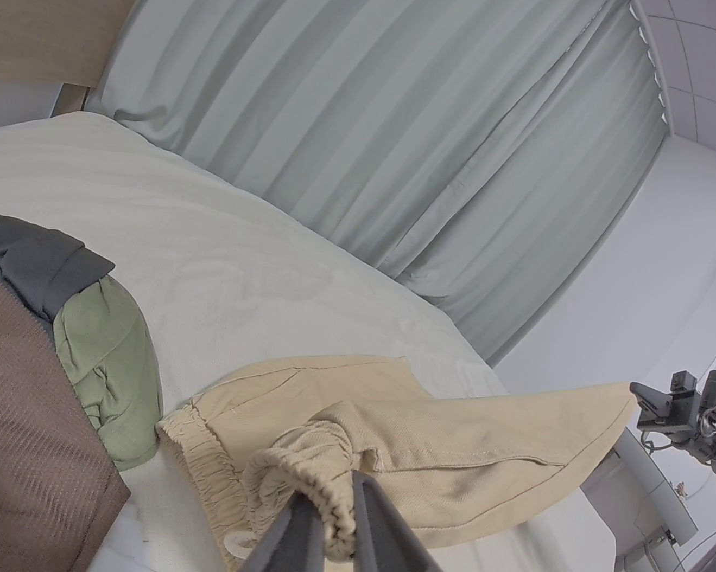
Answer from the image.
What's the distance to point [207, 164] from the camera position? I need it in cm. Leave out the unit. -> 92.7
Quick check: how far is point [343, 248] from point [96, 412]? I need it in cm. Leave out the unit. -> 122.1
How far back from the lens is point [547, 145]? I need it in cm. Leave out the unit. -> 128.4
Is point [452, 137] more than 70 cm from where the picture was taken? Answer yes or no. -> yes
